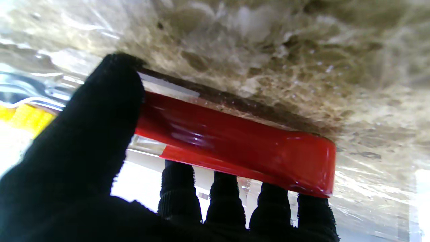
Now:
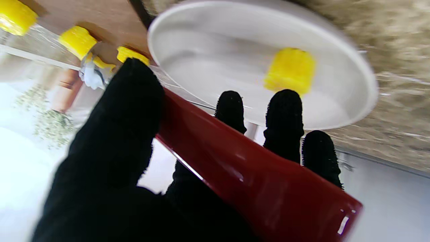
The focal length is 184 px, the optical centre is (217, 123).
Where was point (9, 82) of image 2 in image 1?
out of view
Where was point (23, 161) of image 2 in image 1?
out of view
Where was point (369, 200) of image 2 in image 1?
out of view
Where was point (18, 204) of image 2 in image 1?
out of view
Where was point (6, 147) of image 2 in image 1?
out of view
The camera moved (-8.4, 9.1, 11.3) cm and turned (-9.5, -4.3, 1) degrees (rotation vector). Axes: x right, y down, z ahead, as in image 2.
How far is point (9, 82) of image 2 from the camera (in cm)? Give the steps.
Same point in image 1: out of view, so can't triangulate
Estimated depth ≈ 66.7 cm
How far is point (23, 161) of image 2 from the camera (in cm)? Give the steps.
Same point in image 1: out of view, so can't triangulate
Estimated depth ≈ 59.4 cm
